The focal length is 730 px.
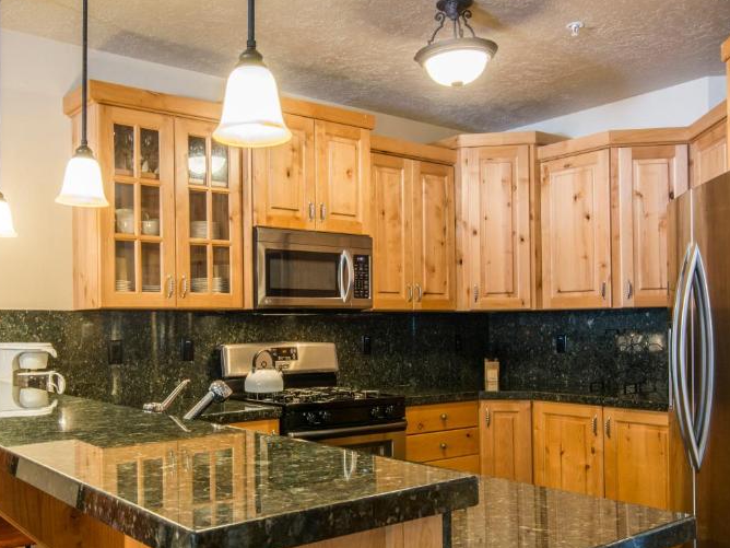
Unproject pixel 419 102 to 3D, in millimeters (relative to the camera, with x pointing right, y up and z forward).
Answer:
(305, 990, 4313)

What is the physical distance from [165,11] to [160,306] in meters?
1.23

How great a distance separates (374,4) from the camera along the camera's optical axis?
9.83 feet

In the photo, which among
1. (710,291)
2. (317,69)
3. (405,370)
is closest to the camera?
(710,291)

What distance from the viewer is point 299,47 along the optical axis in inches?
134

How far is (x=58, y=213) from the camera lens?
3198 millimetres

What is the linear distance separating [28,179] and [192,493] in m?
2.70

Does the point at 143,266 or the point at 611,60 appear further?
the point at 611,60

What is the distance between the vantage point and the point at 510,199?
435 centimetres

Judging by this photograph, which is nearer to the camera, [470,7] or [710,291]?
[710,291]

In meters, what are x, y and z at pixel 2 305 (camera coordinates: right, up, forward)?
(-1.57, -0.14, 3.01)

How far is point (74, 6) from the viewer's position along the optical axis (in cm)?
291

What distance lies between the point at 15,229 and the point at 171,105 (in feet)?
2.89

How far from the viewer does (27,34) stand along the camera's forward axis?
10.4 ft

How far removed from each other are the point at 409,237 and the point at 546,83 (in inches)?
43.0

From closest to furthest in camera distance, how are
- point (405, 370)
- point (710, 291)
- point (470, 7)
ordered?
point (710, 291) → point (470, 7) → point (405, 370)

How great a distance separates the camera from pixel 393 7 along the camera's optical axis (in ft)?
9.92

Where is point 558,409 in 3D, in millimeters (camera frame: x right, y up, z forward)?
(1035, -731, 3973)

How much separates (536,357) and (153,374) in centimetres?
245

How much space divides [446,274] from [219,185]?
156 centimetres

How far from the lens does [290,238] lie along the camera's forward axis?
11.7 ft

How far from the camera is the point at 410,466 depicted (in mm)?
1071
